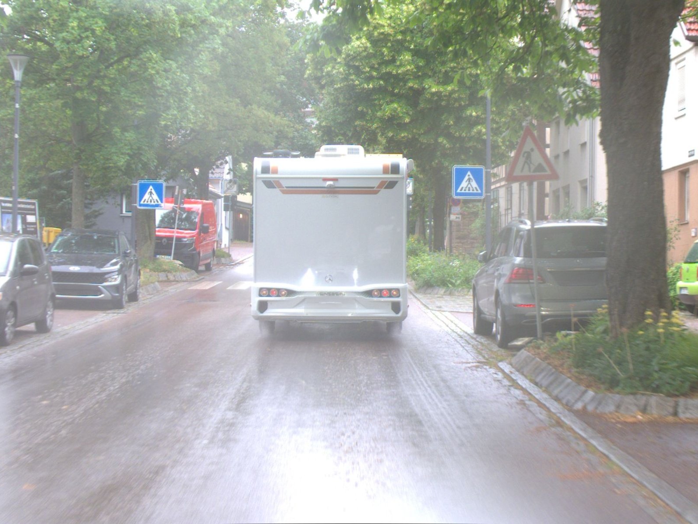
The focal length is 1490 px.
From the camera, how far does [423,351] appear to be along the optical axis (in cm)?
2086

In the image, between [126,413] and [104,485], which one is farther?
[126,413]

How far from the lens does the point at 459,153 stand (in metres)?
46.3

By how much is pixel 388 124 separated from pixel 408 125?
187 centimetres

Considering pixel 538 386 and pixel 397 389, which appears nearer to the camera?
pixel 538 386

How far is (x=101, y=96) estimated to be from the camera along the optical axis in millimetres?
32464

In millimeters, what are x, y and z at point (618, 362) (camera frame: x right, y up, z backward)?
(2496, -924, -13865)

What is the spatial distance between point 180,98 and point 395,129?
46.8 feet

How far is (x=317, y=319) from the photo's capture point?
68.7 feet

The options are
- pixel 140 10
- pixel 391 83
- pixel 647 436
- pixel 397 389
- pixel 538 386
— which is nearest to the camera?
pixel 647 436

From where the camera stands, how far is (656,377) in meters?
12.9

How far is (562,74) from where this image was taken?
2129 centimetres

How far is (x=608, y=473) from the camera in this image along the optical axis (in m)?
9.89

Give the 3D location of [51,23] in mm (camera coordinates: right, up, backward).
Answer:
(-6697, 5339, -33646)

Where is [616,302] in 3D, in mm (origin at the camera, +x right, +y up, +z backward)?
(3458, -522, -19368)

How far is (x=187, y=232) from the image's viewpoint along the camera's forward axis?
47339 millimetres

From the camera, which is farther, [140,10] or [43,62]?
[43,62]

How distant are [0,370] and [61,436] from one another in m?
5.95

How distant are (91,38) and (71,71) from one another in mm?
1214

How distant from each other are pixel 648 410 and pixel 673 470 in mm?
2760

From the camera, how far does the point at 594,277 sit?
64.2 ft

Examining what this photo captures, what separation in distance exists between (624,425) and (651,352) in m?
1.93

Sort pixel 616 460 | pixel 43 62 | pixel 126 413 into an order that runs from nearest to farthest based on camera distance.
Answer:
1. pixel 616 460
2. pixel 126 413
3. pixel 43 62
